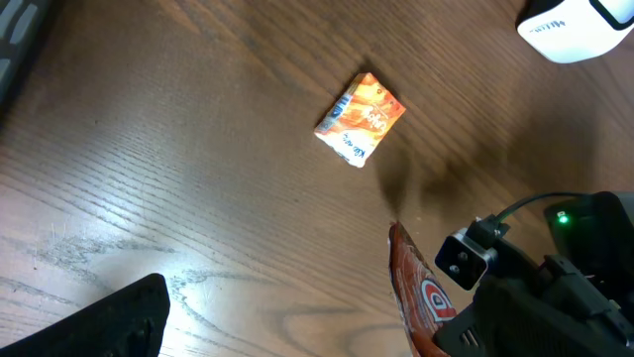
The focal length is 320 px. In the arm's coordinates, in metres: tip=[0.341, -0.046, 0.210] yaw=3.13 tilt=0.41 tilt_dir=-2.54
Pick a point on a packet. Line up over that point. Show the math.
Packet: at (353, 128)
Where the gripper would land: (238, 165)
Error right in the picture ≈ 0.101 m
Error up in the picture ≈ 0.035 m
Picture right, in the arm's axes = (cos(yaw), sin(yaw)) = (cos(3.13), sin(3.13)) = (-1.000, 0.012)
Picture up, in the arm's axes = (-sin(yaw), cos(yaw)) = (-0.012, -1.000)
Move = error right * picture right + error up * picture up = 0.101 * (-1.000, 0.012) + 0.035 * (-0.012, -1.000) = (-0.101, -0.034) m
Goal = tip + move = (0.341, -0.046) + (-0.101, -0.034) = (0.240, -0.080) m
Distance to move = sqrt((-0.101)^2 + (-0.034)^2) = 0.107 m
Lined up already (within 0.02 m)? 0.107 >= 0.02, so no
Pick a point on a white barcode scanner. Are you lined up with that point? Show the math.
White barcode scanner: at (573, 29)
Where the gripper would land: (238, 165)
Error right in the picture ≈ 0.326 m
Error up in the picture ≈ 0.134 m
Picture right, in the arm's axes = (cos(yaw), sin(yaw)) = (cos(3.13), sin(3.13)) = (-1.000, 0.012)
Picture up, in the arm's axes = (-sin(yaw), cos(yaw)) = (-0.012, -1.000)
Move = error right * picture right + error up * picture up = 0.326 * (-1.000, 0.012) + 0.134 * (-0.012, -1.000) = (-0.328, -0.130) m
Goal = tip + move = (0.341, -0.046) + (-0.328, -0.130) = (0.013, -0.176) m
Distance to move = sqrt((-0.328)^2 + (-0.130)^2) = 0.353 m
Lined up (within 0.02 m)? 0.353 >= 0.02, so no
